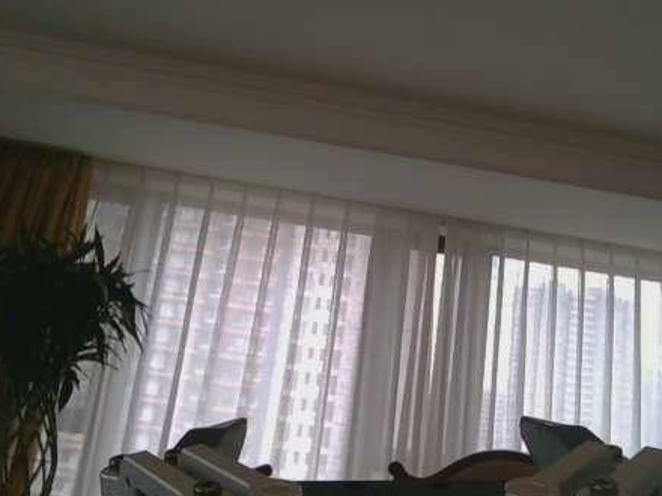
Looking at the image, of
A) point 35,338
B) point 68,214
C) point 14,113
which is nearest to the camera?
point 35,338

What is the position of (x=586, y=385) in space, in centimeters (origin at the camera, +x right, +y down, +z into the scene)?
(141.9, 76.3, 320.3)

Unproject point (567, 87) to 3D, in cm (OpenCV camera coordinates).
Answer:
(90.9, -61.3, 228.9)

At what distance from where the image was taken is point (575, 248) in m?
3.42

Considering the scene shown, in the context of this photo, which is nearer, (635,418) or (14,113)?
(14,113)

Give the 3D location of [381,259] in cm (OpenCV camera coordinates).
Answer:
(28.1, 6.3, 329.4)

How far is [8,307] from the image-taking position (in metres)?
2.24

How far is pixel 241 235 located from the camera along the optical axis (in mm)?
3254

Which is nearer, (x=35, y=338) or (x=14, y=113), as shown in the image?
(x=35, y=338)

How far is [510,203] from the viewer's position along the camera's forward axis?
2.89m

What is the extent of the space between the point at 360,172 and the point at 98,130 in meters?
1.18

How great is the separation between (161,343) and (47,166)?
1.07 m

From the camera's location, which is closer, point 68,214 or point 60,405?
point 60,405

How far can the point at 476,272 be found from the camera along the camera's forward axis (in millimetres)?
3334

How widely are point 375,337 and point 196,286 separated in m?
0.98

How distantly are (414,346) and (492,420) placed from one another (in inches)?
22.74

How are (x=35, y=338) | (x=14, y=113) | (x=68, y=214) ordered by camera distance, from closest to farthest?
(x=35, y=338) → (x=14, y=113) → (x=68, y=214)

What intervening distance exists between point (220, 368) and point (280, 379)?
0.31 m

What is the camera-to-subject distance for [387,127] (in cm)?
253.4

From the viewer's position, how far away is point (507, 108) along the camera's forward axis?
8.215 feet

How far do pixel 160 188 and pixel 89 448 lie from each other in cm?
139.1

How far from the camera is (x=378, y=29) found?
2.13 m

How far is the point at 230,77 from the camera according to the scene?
2.50 metres
